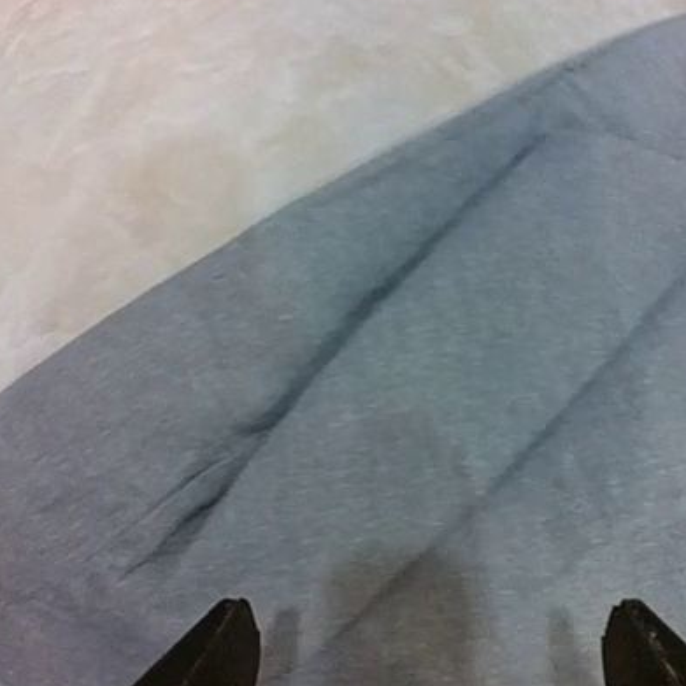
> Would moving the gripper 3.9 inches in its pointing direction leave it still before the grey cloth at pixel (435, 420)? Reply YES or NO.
NO
